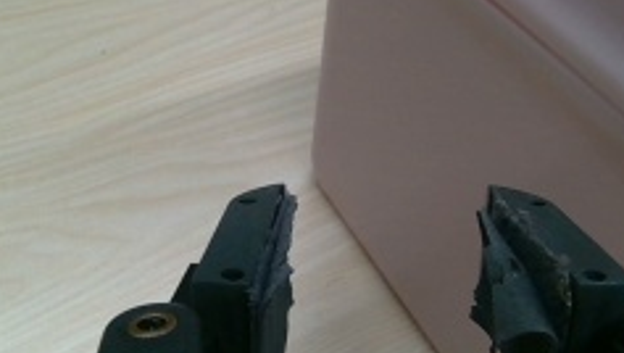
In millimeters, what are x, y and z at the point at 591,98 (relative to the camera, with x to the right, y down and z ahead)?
(54, -15, 109)

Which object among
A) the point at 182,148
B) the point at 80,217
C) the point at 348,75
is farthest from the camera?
the point at 182,148

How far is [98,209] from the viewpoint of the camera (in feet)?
0.78

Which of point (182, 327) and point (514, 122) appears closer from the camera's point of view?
point (182, 327)

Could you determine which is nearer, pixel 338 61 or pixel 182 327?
pixel 182 327

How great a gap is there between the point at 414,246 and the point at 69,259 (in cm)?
13.0

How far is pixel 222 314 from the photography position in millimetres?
76

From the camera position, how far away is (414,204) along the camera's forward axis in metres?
0.18

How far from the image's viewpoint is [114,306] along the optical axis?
20.7cm

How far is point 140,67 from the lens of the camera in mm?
301

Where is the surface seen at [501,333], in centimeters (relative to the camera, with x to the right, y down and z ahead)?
(2.7, 2.3, 8.0)

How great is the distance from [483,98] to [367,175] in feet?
0.24

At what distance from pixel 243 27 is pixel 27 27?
0.374 ft

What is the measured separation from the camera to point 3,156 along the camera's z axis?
251 millimetres

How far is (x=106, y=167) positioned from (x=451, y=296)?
0.516 feet

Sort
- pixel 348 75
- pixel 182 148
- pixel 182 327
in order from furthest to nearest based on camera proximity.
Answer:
pixel 182 148 > pixel 348 75 > pixel 182 327

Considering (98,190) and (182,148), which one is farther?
(182,148)

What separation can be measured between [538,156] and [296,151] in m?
0.15

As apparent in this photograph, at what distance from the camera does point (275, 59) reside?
1.040 ft

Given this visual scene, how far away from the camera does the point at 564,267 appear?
76mm

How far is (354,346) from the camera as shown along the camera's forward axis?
20.4 centimetres

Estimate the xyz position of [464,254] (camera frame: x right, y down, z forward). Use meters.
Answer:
(0.046, 0.023, 0.169)

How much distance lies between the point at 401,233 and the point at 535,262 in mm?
114
